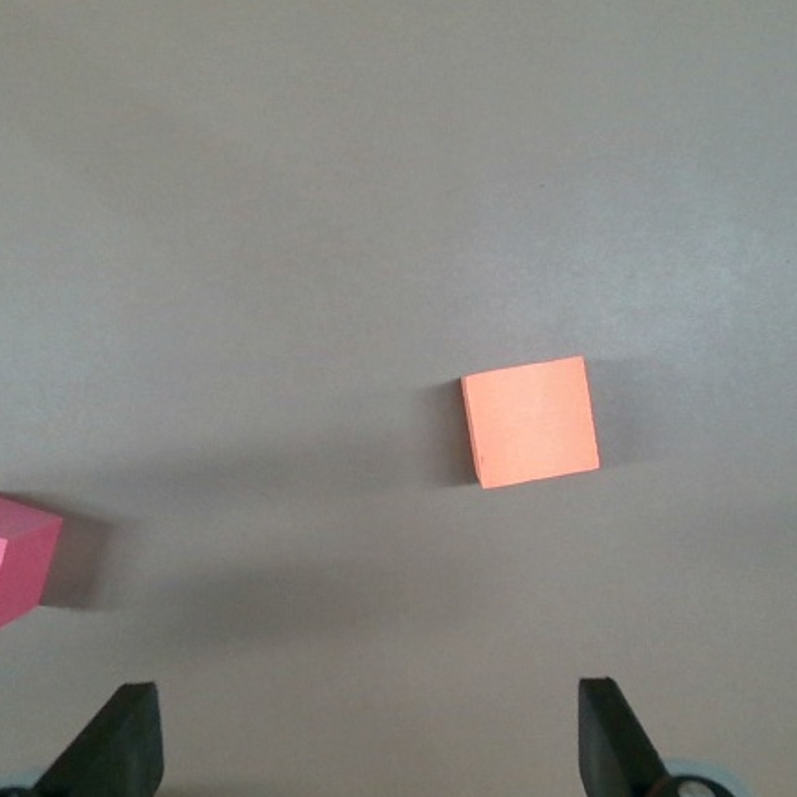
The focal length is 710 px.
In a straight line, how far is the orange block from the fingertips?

~22.2 cm

